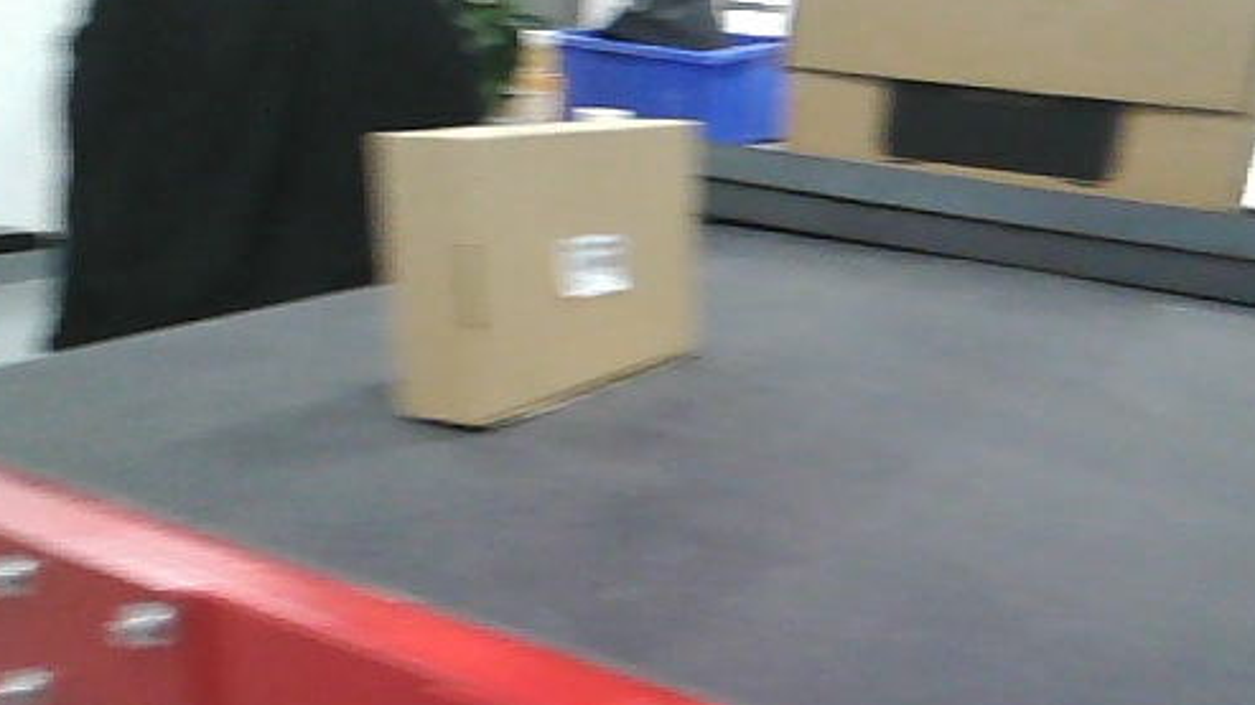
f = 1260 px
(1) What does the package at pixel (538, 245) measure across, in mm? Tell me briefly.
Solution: The width of the package at pixel (538, 245) is 159 millimetres.
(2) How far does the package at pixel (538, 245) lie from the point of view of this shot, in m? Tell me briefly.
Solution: The camera sees the package at pixel (538, 245) at a depth of 0.687 metres.
